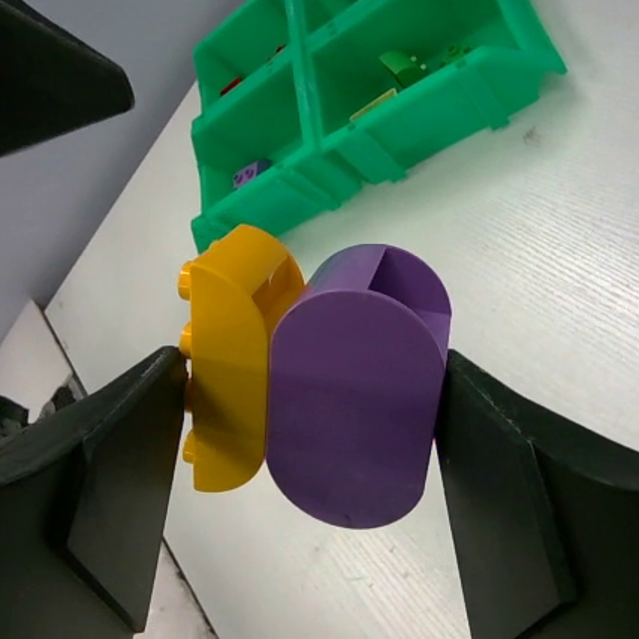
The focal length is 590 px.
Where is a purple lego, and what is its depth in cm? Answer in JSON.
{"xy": [359, 347], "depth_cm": 12.6}
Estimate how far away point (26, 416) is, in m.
0.557
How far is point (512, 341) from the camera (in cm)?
38.4
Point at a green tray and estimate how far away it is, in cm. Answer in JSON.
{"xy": [452, 9], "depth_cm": 47.8}
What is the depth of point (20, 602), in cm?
6.7
